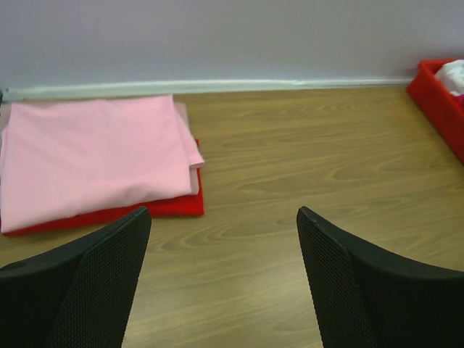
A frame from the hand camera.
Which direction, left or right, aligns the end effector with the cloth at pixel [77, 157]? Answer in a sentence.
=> For the cloth at pixel [77, 157], it's left.
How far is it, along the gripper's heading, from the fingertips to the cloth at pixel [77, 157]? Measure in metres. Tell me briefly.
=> Roughly 0.209 m.
